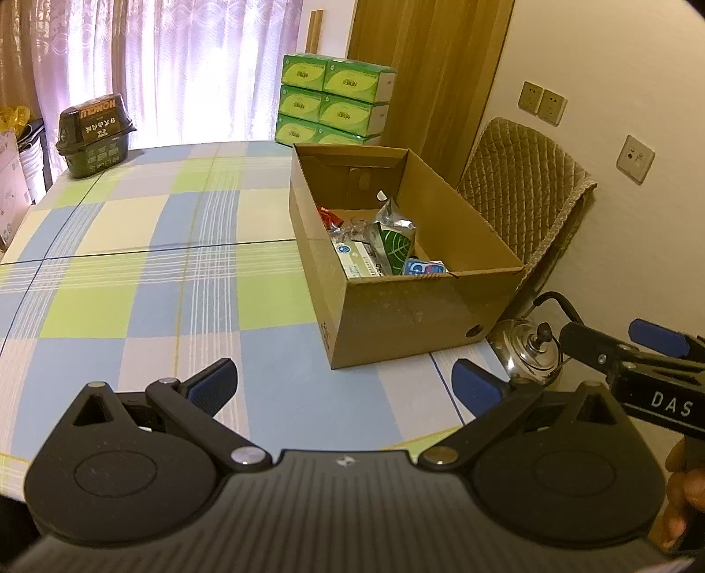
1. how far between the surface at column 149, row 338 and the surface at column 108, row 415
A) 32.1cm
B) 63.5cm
A) 32.1cm
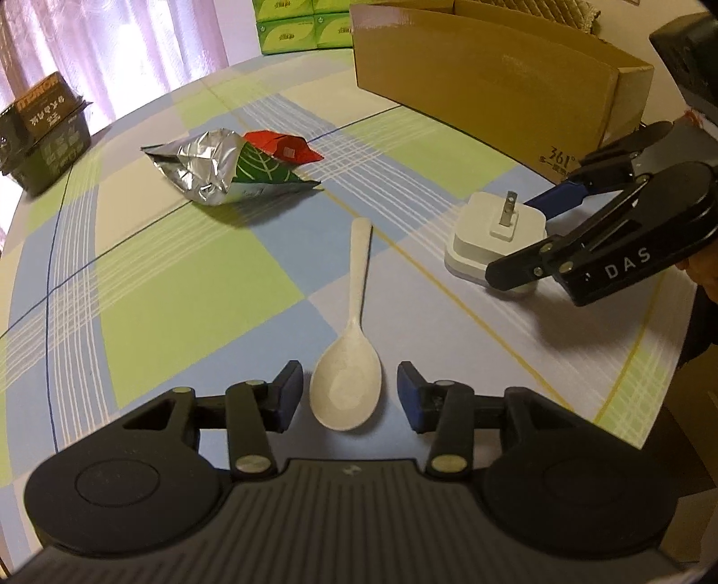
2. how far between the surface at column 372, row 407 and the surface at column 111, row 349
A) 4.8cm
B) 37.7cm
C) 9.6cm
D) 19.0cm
D) 19.0cm
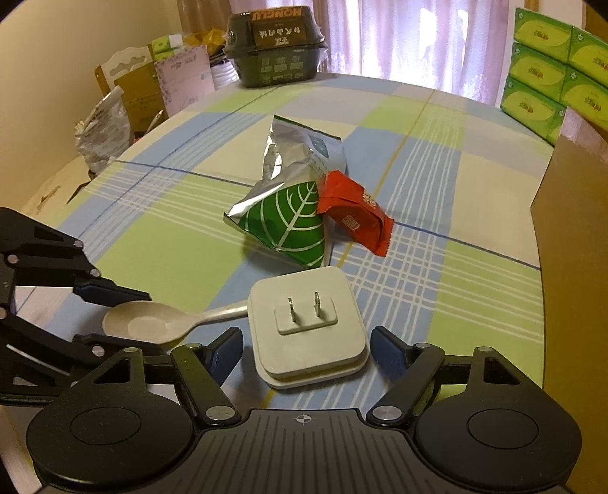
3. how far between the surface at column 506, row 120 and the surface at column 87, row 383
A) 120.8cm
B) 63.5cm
B) 63.5cm
